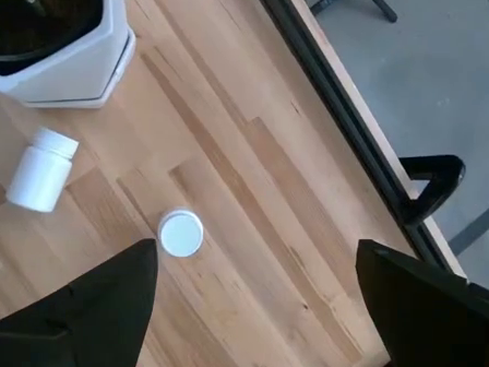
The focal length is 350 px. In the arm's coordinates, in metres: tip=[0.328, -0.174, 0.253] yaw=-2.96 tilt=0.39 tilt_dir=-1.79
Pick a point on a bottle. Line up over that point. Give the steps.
Bottle: pixel (181, 232)
Where the gripper would land: (198, 210)
Error right in the image ≈ -0.019 m
Error up in the image ≈ -0.016 m
Image right, in the arm's axes = (cos(yaw), sin(yaw)) = (cos(-2.96), sin(-2.96)) = (-0.984, -0.181)
Image up, in the arm's axes = (-sin(yaw), cos(yaw)) = (0.181, -0.984)
Move = error right × image right + error up × image up = -0.019 × (-0.984, -0.181) + (-0.016) × (0.181, -0.984) = (0.016, 0.019) m
New position = tip + move = (0.328, -0.174) + (0.016, 0.019) = (0.344, -0.155) m
Length of the move = √(0.016² + 0.019²) = 0.025 m
Lined up to begin with (within 0.02 m)? 0.025 ≥ 0.02, so no
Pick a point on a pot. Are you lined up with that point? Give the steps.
Pot: pixel (81, 70)
Where the gripper would land: (198, 210)
Error right in the image ≈ -0.093 m
Error up in the image ≈ 0.106 m
Image right, in the arm's axes = (cos(yaw), sin(yaw)) = (cos(-2.96), sin(-2.96)) = (-0.984, -0.181)
Image up, in the arm's axes = (-sin(yaw), cos(yaw)) = (0.181, -0.984)
Move = error right × image right + error up × image up = -0.093 × (-0.984, -0.181) + 0.106 × (0.181, -0.984) = (0.111, -0.087) m
New position = tip + move = (0.328, -0.174) + (0.111, -0.087) = (0.439, -0.261) m
Length of the move = √(0.111² + (-0.087)²) = 0.141 m
Lined up (within 0.02 m)? 0.141 ≥ 0.02, so no
